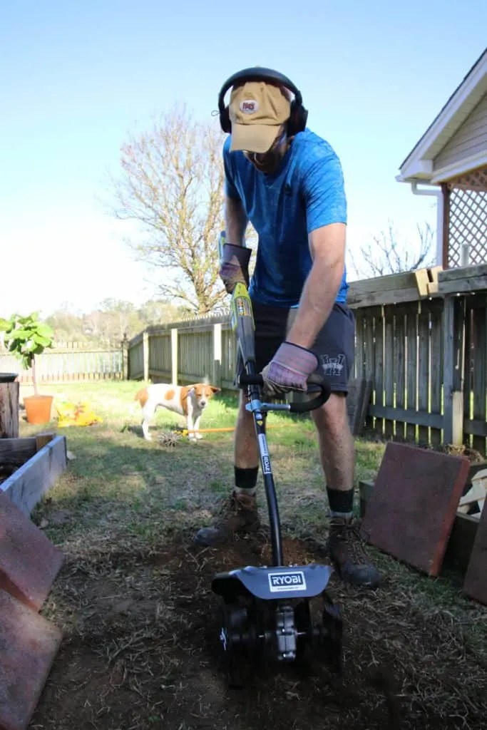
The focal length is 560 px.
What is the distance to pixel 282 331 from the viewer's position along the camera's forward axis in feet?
8.28

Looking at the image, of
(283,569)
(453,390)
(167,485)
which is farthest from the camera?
(453,390)

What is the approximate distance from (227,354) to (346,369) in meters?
8.10

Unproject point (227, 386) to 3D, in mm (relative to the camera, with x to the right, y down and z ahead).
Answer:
(-299, 397, 10289)

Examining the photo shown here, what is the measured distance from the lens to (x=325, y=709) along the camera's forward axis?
1.49 metres

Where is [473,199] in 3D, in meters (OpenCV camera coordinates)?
(4.34, -3.11, 10.62)

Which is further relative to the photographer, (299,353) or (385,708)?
(299,353)

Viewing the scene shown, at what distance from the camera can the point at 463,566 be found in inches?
93.4

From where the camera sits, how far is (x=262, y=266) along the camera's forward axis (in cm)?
261

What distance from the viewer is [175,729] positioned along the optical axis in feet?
4.69

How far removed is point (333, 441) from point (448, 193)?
10141 millimetres

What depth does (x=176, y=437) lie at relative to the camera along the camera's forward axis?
5.61 metres

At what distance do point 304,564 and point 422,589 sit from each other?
0.47 m

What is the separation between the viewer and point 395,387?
5758 mm

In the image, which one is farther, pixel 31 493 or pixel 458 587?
pixel 31 493

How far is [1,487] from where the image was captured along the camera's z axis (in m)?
2.78

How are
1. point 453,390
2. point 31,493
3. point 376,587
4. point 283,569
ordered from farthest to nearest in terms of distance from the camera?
point 453,390
point 31,493
point 376,587
point 283,569

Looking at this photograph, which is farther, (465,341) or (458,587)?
(465,341)

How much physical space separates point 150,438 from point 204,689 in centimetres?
446

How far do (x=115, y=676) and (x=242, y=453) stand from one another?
3.83ft

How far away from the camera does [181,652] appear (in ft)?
5.78

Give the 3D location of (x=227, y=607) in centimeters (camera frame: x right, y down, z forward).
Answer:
(-4, 68, 157)

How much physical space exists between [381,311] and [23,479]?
4125 mm
